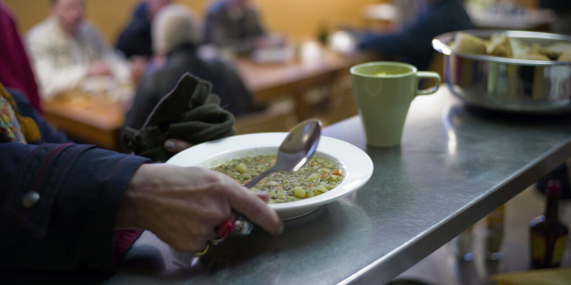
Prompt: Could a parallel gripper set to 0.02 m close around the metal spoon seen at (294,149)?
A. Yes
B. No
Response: B.

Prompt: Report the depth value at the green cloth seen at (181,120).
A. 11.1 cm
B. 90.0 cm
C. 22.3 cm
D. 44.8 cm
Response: B.

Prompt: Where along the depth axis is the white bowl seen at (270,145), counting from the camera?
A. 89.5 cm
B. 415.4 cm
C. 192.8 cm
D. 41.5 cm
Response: A.

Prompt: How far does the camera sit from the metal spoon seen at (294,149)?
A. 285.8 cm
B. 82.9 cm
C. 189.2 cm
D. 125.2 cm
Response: B.

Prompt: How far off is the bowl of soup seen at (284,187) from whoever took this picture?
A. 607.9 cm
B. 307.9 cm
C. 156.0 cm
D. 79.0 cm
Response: D.

